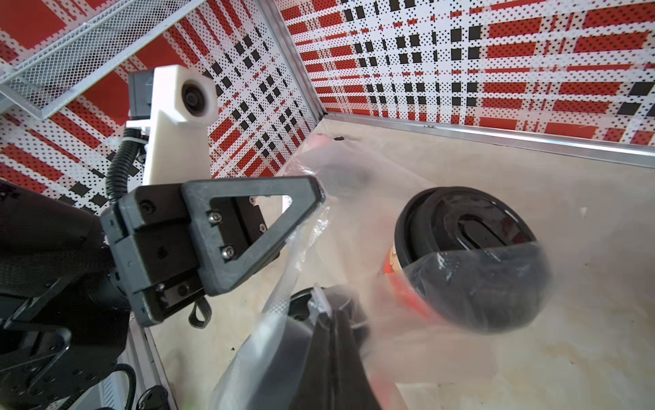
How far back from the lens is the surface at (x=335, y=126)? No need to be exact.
72 cm

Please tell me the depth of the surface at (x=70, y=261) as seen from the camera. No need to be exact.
15 cm

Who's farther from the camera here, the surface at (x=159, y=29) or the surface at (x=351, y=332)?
the surface at (x=159, y=29)

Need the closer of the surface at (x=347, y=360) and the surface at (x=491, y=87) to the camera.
the surface at (x=347, y=360)

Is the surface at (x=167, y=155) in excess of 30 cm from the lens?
no

